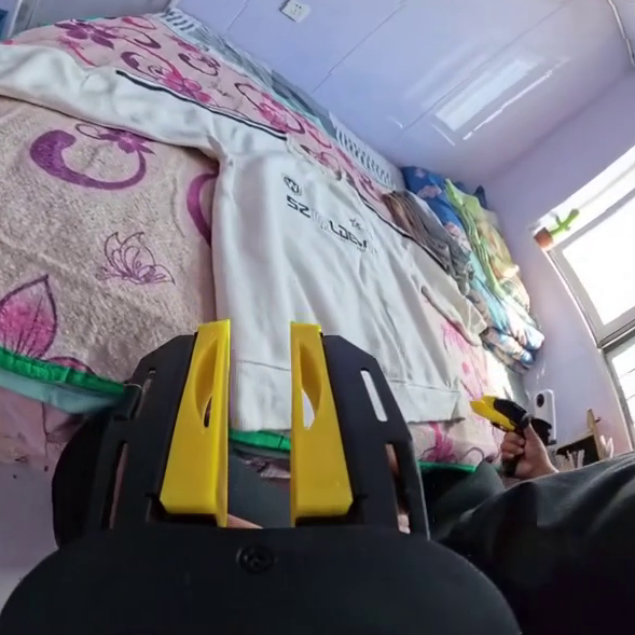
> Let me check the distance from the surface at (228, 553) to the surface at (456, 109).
About 208.6 cm
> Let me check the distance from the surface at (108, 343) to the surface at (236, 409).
About 12.1 cm
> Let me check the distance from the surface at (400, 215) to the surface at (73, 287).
About 102.6 cm
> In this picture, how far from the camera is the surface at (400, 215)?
About 102.1 cm
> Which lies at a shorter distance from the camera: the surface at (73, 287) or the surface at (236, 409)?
The surface at (73, 287)
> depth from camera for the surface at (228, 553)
About 4.4 cm
